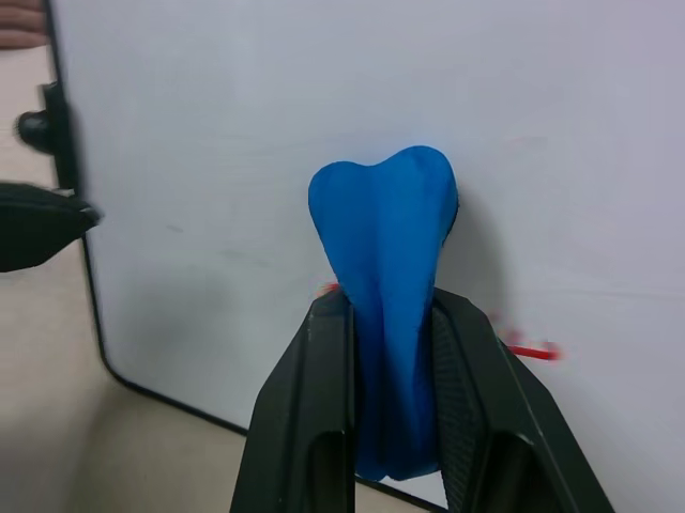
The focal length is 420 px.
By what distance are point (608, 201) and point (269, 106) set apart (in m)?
0.09

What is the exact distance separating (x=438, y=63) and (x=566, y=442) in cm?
8.6

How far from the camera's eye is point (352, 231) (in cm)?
9.1

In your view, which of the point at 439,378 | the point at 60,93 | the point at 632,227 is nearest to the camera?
the point at 439,378

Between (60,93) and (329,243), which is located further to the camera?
(60,93)

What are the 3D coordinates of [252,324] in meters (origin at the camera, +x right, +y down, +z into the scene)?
(-0.031, 0.025, 0.155)

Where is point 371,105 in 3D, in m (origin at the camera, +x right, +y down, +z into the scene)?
(0.009, -0.040, 0.112)

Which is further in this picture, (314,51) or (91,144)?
(91,144)

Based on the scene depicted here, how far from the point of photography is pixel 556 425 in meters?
0.06

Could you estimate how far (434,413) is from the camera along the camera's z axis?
7.8cm

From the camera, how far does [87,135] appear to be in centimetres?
15.0

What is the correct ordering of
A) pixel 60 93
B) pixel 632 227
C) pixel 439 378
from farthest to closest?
pixel 60 93, pixel 632 227, pixel 439 378

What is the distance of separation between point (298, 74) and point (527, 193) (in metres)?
0.07

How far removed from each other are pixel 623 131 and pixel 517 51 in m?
0.03

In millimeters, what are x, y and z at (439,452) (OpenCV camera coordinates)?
(18, 35, 75)

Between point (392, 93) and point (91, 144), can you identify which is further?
point (91, 144)

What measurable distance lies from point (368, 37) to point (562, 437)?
9.6 centimetres

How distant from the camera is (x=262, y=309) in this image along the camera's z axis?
0.15 metres

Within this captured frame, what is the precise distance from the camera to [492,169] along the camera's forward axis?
107mm

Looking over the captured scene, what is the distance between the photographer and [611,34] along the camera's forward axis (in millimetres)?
89

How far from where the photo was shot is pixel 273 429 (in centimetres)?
6.1

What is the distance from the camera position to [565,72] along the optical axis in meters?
0.09

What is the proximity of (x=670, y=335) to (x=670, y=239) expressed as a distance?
0.03 meters
